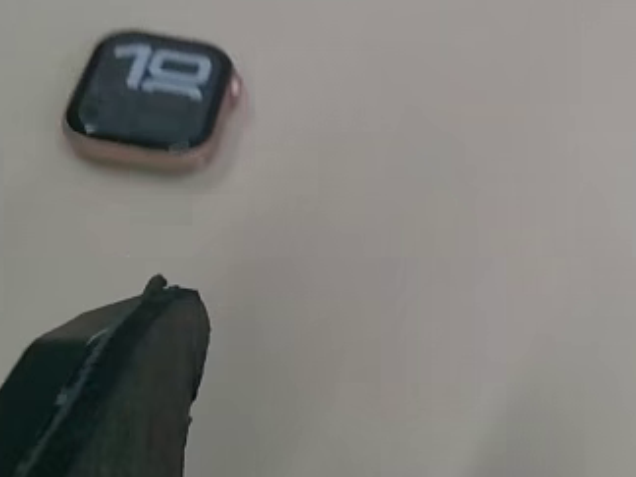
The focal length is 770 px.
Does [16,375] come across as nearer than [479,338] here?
Yes

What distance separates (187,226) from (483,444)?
0.075 metres

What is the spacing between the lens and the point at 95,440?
6.7 centimetres

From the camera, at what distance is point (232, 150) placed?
0.179m

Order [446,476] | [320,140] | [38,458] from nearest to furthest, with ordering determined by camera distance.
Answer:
[38,458] < [446,476] < [320,140]

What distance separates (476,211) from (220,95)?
0.065m

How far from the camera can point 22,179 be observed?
0.167 meters

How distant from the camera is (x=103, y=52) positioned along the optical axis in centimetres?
18.4

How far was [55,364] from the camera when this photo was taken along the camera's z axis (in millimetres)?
73

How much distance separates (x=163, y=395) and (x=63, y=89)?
118mm

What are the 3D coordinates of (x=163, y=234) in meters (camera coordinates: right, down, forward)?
(-0.032, -0.001, 0.164)

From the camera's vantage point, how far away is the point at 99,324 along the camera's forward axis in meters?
0.082

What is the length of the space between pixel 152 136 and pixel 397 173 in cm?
5.6

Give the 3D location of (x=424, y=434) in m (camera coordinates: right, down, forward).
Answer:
(0.021, 0.038, 0.148)

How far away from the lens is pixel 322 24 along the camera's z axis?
0.212 metres

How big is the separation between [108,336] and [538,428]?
0.101 meters

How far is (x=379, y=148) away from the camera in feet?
0.614

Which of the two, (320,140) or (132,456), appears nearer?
(132,456)

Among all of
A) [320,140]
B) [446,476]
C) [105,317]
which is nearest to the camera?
[105,317]

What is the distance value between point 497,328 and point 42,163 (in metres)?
0.103

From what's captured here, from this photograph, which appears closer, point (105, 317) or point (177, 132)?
point (105, 317)

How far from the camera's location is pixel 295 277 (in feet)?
0.534

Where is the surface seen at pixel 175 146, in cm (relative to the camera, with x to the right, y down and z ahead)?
(-3.1, -2.0, 17.0)
